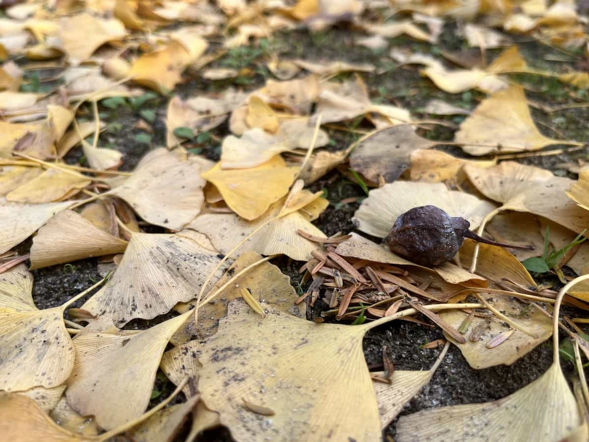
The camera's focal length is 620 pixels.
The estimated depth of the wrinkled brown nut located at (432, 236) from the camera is 18.2 cm.
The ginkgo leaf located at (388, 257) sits 19.1 cm from the camera.
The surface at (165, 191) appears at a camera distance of 22.1 cm.
